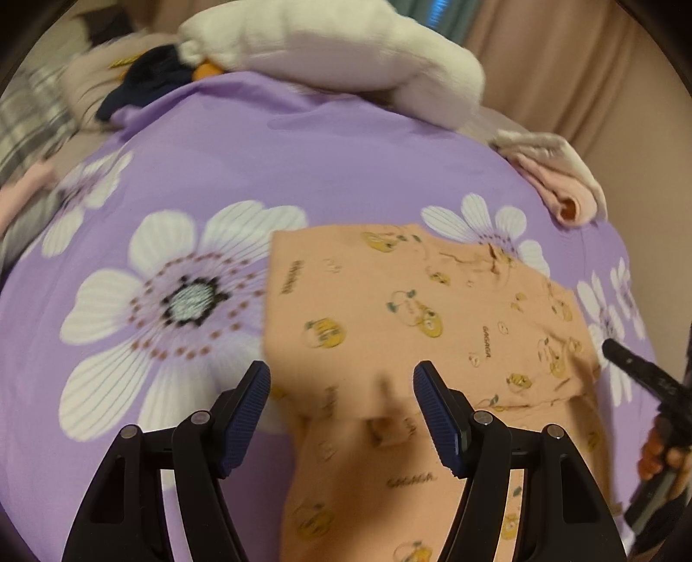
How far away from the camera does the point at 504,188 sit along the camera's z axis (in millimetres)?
370

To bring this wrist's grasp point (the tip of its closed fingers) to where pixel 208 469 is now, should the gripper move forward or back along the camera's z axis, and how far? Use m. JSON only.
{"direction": "back", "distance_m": 0.078}

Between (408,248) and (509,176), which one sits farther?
(509,176)

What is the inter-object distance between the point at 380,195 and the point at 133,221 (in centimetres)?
28.2

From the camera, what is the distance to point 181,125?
0.246 m

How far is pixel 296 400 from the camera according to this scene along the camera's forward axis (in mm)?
144

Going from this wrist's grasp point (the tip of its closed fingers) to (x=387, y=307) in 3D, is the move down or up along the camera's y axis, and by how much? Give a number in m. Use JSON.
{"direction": "up", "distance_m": 0.026}

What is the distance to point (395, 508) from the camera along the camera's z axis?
11.7cm

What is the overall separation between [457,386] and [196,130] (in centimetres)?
40.1

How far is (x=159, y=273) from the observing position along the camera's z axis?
17.9cm

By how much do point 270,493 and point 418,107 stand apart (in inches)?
18.75

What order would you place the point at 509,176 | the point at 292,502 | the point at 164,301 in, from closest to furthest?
1. the point at 292,502
2. the point at 164,301
3. the point at 509,176

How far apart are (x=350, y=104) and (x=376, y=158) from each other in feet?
0.336

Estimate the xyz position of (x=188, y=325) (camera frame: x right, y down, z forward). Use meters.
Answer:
(-0.109, 0.021, 0.163)

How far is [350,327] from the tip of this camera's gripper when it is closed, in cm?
5.6

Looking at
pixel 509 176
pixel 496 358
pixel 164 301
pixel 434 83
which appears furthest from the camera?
pixel 509 176

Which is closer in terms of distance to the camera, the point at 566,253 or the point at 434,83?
the point at 434,83

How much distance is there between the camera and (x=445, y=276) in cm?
24.3

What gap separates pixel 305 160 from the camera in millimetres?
304

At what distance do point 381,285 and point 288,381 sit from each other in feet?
0.354

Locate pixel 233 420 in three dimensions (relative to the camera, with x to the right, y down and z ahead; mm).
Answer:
(-36, 40, 74)

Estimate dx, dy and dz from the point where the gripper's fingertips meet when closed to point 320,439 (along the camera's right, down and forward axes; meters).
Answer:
(-0.013, 0.046, 0.003)

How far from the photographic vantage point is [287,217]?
247 mm

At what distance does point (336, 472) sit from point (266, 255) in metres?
0.171

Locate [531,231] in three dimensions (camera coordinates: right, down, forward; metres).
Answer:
(0.304, -0.106, 0.347)

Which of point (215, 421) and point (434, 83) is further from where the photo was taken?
point (434, 83)

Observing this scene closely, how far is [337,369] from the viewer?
163mm
